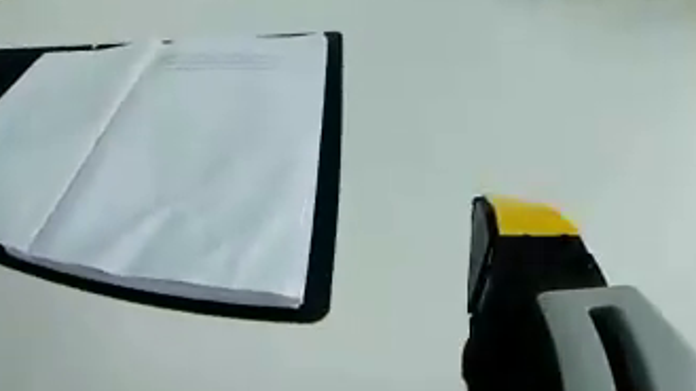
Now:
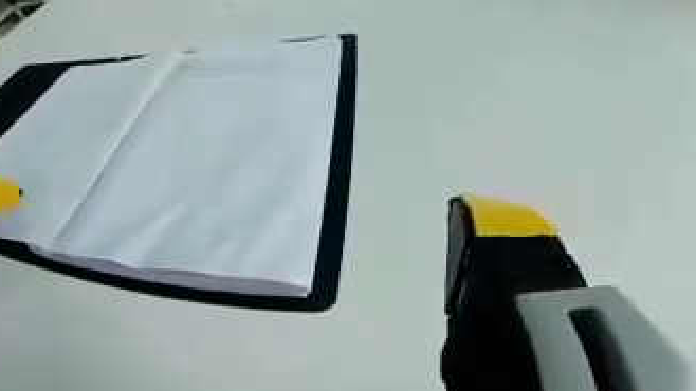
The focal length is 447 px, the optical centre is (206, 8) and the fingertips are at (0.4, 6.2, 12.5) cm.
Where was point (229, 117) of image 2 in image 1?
[213, 115]
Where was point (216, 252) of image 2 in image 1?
[205, 260]
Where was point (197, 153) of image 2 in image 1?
[181, 152]
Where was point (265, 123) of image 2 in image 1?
[251, 123]
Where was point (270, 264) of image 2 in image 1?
[261, 274]
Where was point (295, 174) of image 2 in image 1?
[284, 178]
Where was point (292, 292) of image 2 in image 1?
[284, 303]
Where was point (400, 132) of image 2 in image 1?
[390, 136]
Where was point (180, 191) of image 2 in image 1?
[165, 193]
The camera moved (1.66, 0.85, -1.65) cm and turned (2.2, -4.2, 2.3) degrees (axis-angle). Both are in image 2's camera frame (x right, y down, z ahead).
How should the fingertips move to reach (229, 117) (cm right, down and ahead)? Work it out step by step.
In image 1: (213, 115)
Lens distortion: small
Corrected for the turn = (213, 115) rotated by (-2.2, 4.2, -2.3) degrees = (251, 133)
Shift in x = 251 - 229 = 22 px
Pixels from centre = 251 - 206 = 45 px
Depth = (focal length * move right - pixels from centre * move ahead) / shift = (447 * 1.66 - 45 * (-1.65)) / 22 = (742.02 - (-74.25)) / 22 = 816.27 / 22 = 37.1 cm
Right of the camera: about 1.9 cm
Down from the camera: about 9.2 cm
From the fingertips = (right, down, depth) - fingertips = (1.9, 9.2, 37.1) - (0.4, 6.2, 12.5) = (1.5, 3.0, 24.6) cm
Between the fingers? no
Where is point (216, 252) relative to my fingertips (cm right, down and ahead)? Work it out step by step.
In image 1: (205, 260)
Lens distortion: significant, but it mostly cancels in the depth
Corrected for the turn = (205, 260) rotated by (-2.2, 4.2, -2.3) degrees = (249, 283)
Shift in x = 249 - 216 = 33 px
Pixels from centre = 249 - 206 = 43 px
Depth = (focal length * move right - pixels from centre * move ahead) / shift = (447 * 1.66 - 43 * (-1.65)) / 33 = (742.02 - (-70.95)) / 33 = 812.97 / 33 = 24.6 cm
Right of the camera: about 0.6 cm
Down from the camera: about 15.0 cm
From the fingertips = (right, down, depth) - fingertips = (0.6, 15.0, 24.6) - (0.4, 6.2, 12.5) = (0.2, 8.8, 12.1) cm
Between the fingers? no
